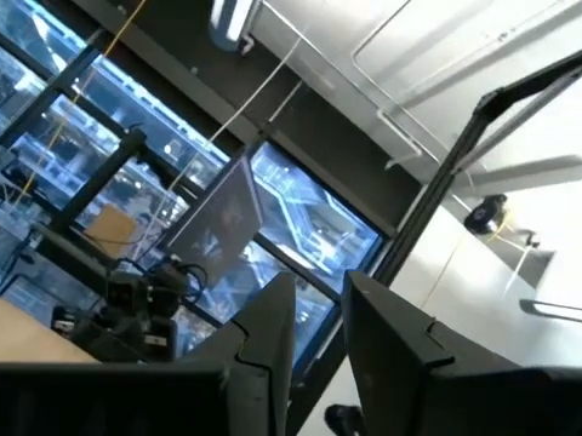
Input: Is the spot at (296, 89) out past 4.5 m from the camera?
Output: No.
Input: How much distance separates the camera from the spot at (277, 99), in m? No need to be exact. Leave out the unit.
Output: 3.0
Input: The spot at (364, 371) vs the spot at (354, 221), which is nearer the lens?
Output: spot at (364, 371)
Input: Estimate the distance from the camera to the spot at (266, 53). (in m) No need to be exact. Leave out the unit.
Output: 3.0
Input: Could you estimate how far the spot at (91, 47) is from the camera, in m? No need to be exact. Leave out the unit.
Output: 2.6
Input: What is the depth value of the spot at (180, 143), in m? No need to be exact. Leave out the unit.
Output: 2.7
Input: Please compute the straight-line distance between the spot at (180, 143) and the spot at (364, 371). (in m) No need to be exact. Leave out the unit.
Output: 2.8
